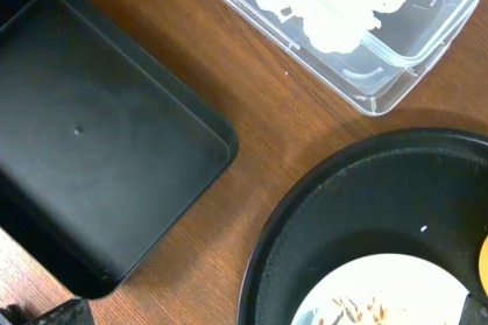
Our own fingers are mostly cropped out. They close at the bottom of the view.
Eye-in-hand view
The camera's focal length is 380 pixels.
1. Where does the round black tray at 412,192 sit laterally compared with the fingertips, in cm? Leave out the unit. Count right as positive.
12.8
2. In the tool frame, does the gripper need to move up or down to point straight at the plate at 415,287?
down
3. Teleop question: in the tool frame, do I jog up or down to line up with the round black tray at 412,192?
down
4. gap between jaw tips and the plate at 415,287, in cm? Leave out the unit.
28.7
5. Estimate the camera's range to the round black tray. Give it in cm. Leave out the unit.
36.5
